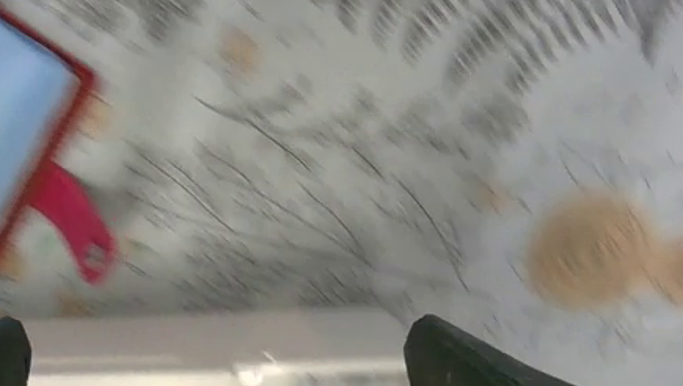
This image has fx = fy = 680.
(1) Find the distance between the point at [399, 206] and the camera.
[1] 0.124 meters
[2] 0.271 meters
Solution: [2]
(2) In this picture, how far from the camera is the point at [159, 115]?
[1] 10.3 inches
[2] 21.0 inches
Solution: [1]
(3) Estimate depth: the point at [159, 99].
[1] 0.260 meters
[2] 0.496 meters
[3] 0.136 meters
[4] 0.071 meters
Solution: [1]
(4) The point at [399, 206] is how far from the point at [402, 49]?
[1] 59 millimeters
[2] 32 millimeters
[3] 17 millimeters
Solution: [1]
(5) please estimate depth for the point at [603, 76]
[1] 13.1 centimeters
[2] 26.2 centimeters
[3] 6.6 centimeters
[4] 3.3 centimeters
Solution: [2]
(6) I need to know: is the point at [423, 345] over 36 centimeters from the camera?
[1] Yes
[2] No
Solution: [2]
